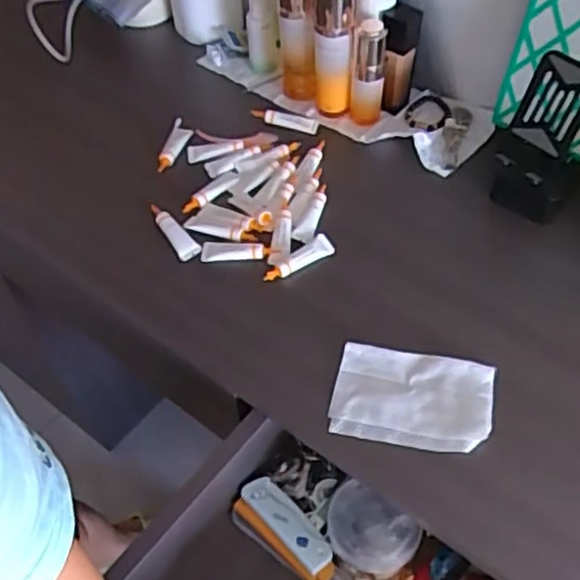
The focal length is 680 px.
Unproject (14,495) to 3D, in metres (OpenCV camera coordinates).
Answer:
(-0.134, 0.100, 0.328)

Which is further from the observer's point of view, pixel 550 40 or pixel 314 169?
pixel 314 169

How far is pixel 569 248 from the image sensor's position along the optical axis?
0.72m

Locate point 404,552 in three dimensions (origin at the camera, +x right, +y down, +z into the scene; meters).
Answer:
(0.100, 0.229, 0.579)

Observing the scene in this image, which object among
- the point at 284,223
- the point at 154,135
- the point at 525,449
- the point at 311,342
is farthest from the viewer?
the point at 154,135

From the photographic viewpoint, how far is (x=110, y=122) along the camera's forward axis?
91.3 centimetres

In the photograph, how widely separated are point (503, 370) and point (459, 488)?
0.409 ft

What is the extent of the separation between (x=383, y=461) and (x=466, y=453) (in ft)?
0.23

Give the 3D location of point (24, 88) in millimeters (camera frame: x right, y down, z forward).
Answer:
(-371, -282, 969)

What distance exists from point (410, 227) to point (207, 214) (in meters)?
0.22

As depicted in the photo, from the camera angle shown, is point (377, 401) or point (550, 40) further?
point (550, 40)

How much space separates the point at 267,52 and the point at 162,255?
34.9cm

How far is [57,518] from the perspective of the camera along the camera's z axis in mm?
362

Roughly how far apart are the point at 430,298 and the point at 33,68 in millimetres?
678

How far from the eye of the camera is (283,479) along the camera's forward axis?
666mm

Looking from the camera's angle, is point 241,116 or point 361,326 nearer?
point 361,326

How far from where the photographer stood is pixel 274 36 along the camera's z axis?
91.2 cm

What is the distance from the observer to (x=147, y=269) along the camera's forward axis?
0.71 metres

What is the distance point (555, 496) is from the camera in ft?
1.78

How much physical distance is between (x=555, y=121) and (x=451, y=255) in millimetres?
163

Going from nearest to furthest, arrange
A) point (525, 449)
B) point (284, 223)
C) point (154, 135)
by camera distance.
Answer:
1. point (525, 449)
2. point (284, 223)
3. point (154, 135)

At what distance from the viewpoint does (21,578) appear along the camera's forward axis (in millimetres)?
344

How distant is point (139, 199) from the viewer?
2.580ft
